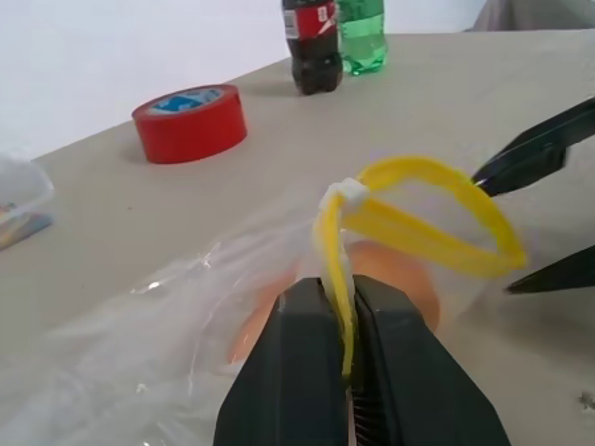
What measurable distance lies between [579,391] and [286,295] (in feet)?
0.523

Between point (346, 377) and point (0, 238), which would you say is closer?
point (346, 377)

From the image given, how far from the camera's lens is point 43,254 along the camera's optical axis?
381mm

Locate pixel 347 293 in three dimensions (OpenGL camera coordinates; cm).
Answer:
(0.8, -1.1, -8.4)

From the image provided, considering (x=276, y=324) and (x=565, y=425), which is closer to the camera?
(x=276, y=324)

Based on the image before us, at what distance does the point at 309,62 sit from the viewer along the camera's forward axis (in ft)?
1.993

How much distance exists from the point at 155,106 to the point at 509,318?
430 millimetres

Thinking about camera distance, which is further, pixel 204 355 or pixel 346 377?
pixel 204 355

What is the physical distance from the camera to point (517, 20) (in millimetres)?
1098

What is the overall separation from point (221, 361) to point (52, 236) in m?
0.251

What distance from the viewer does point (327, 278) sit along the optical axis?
3.39 inches

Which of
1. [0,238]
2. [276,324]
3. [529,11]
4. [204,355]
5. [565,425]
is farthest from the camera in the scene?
[529,11]

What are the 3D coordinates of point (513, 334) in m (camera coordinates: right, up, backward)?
(0.092, -0.048, -0.222)

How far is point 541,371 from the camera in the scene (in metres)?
0.202

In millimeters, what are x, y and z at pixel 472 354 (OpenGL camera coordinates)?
(73, -55, -216)

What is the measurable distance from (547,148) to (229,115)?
0.343 m

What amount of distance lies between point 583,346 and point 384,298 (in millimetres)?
170

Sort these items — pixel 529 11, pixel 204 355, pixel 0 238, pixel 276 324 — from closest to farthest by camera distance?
pixel 276 324
pixel 204 355
pixel 0 238
pixel 529 11

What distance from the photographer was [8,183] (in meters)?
0.474

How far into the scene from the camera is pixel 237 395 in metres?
0.066

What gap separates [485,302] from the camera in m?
0.243

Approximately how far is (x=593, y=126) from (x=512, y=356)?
10.8cm

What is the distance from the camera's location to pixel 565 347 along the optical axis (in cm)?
21.1
